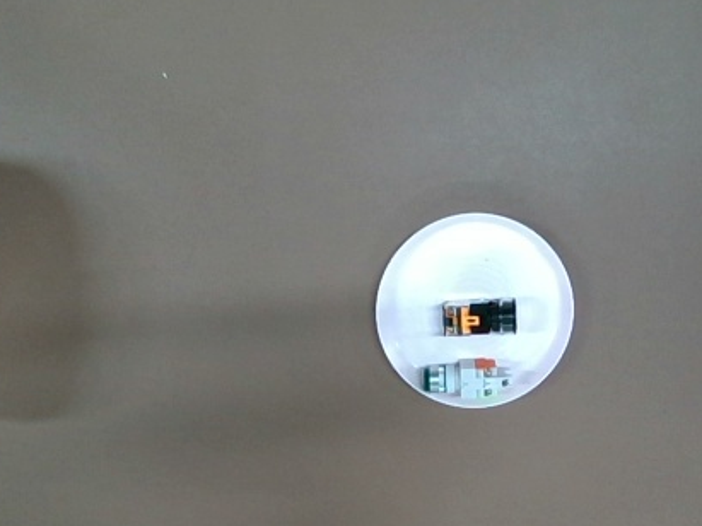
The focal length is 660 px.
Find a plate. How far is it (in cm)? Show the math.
Location: (473, 255)
Edge pixels: (376, 310), (573, 310)
Apparent size = 573 - 376 = 197 px
True size ≈ 18.5 cm
Depth = focal length × true size / apparent size = 660 × 18.5 / 197 = 62.0 cm
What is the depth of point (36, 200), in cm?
62.8
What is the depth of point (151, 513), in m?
0.692
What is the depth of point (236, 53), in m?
0.594
